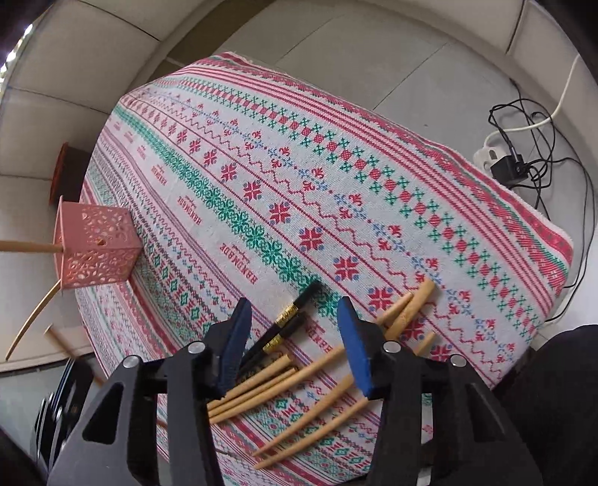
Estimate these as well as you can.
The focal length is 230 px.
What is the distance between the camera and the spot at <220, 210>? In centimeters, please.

17.4 cm.

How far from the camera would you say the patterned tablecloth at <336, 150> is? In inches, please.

5.4 in.

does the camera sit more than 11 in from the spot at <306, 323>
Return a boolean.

False

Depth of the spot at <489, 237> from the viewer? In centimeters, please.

10.1 cm.

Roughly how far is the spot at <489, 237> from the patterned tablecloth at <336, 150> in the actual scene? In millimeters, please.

111 mm.

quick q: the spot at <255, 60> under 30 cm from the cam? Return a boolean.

False

